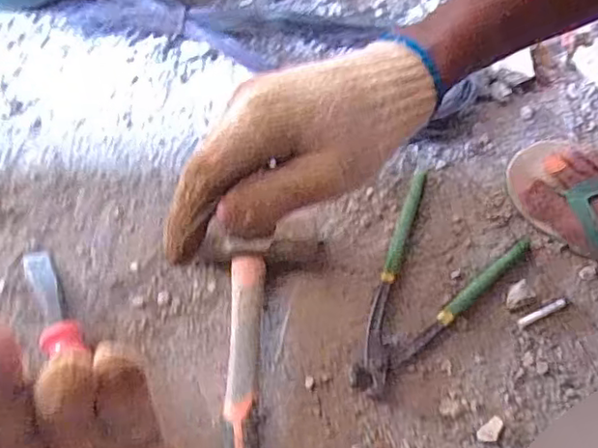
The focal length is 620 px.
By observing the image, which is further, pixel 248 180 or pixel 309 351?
pixel 309 351

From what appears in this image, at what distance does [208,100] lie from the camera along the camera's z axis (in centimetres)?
63.8

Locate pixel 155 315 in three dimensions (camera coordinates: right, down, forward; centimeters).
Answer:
(-12.7, 8.0, 54.7)

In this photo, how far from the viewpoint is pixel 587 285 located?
23.21 inches

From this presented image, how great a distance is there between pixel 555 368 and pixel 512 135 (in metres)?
0.247

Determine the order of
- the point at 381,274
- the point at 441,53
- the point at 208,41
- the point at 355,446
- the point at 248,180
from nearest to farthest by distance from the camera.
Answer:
the point at 248,180 < the point at 441,53 < the point at 355,446 < the point at 381,274 < the point at 208,41

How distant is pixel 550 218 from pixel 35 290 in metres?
0.482

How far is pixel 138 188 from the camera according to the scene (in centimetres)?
59.7

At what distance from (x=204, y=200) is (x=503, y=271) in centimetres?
37.1

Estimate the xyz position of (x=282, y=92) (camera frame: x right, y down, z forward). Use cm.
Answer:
(-0.8, -6.8, 32.0)

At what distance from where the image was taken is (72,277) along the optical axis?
552mm

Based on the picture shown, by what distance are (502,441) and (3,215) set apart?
0.487 metres

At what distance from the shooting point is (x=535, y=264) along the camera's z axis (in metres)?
0.593

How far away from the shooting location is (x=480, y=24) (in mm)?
357

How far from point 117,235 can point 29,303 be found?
0.095 meters

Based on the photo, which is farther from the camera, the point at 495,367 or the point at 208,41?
the point at 208,41

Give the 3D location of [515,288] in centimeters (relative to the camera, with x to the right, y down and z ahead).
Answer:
(20.5, 6.1, 57.9)

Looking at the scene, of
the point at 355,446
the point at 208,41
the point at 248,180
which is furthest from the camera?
the point at 208,41

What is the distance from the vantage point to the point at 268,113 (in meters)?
0.315

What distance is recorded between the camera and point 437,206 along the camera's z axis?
2.026 feet

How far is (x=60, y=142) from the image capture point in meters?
0.607

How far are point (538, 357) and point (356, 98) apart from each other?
354 mm

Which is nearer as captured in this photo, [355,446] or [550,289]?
[355,446]
